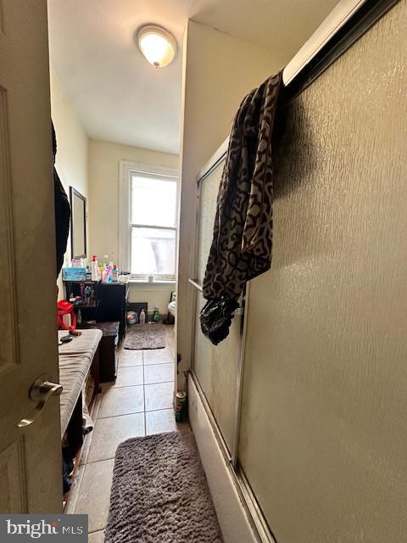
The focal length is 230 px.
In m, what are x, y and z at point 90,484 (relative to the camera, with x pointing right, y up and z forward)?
(-0.59, -1.11, 1.22)

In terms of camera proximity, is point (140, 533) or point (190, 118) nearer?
point (140, 533)

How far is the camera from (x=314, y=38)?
1.71 feet

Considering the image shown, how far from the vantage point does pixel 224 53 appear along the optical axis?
1535 millimetres

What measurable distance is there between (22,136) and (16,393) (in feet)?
1.90

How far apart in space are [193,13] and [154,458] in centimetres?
262

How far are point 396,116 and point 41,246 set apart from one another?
31.0 inches

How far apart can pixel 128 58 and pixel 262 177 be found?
1911 millimetres

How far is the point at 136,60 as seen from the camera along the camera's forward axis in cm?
176

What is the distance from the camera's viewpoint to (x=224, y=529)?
987 millimetres

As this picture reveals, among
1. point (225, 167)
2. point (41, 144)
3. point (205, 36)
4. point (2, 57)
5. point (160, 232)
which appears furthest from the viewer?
point (160, 232)

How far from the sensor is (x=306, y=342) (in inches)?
22.5

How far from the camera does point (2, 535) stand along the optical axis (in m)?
0.51

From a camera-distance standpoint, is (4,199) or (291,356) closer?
(4,199)

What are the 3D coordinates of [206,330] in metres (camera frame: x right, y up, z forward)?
(0.01, -0.24, 0.94)

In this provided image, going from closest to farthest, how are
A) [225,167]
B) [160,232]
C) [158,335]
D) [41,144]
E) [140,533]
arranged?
[41,144]
[225,167]
[140,533]
[158,335]
[160,232]

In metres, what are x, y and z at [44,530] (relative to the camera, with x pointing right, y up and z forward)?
(-0.41, -0.67, 0.60)

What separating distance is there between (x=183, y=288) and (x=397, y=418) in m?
1.37

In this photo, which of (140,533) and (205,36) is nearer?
(140,533)

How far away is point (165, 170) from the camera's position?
3.53 meters

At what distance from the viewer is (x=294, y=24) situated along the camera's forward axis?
1.42 meters

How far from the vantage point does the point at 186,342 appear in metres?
1.70

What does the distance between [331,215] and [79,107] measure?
2.95 m
